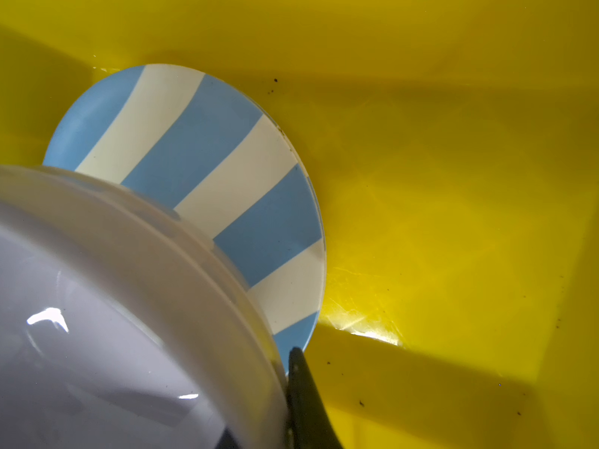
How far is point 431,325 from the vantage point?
17.4cm

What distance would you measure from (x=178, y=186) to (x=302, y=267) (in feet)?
0.277

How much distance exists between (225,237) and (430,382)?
16.4 cm

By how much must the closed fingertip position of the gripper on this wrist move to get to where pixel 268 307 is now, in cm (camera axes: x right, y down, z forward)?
(-0.8, -0.5, 4.8)

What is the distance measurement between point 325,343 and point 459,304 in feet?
0.298

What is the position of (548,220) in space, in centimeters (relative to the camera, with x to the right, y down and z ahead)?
(13.7, -0.3, 15.3)

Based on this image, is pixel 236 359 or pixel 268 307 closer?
pixel 236 359

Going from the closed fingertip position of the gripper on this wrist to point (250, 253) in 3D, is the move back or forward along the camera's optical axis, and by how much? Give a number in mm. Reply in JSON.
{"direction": "forward", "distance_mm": 46}

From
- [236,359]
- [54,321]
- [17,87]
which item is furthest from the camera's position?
[17,87]

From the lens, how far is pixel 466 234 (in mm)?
161

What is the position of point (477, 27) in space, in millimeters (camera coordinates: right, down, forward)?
(67, -70, 101)

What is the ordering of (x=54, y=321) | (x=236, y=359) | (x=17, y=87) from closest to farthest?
(x=236, y=359)
(x=54, y=321)
(x=17, y=87)

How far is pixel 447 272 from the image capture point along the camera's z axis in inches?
6.56

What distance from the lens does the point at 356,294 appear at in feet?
0.587

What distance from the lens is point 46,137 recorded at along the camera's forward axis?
161 millimetres

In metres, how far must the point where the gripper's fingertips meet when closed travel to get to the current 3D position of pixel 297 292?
0.045

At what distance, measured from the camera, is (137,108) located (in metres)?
0.136

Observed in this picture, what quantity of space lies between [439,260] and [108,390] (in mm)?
195

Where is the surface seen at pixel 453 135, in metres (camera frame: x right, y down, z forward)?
(0.088, -0.048, 0.153)

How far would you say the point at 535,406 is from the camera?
168mm

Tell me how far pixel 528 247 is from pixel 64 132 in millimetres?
287

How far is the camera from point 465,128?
0.497ft

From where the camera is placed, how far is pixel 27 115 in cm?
14.9

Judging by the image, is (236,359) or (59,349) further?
(59,349)

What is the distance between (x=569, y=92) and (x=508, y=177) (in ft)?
0.148

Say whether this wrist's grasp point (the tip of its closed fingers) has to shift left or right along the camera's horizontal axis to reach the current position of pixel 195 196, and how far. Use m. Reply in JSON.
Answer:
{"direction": "left", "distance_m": 0.051}

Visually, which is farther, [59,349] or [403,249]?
[403,249]
